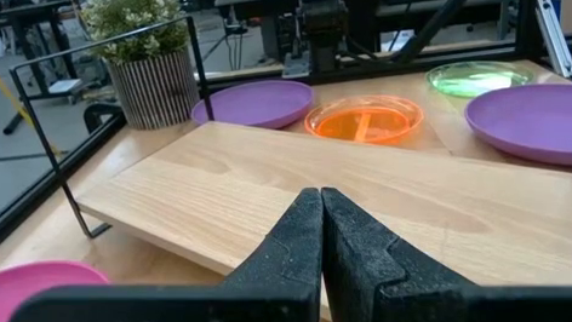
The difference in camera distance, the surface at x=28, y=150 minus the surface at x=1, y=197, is 59.5 cm.
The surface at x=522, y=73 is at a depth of 61.5 cm.
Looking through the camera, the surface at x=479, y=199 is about 28.8 cm away.
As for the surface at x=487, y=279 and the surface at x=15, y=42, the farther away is the surface at x=15, y=42.
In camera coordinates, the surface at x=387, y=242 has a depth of 7.4 cm.
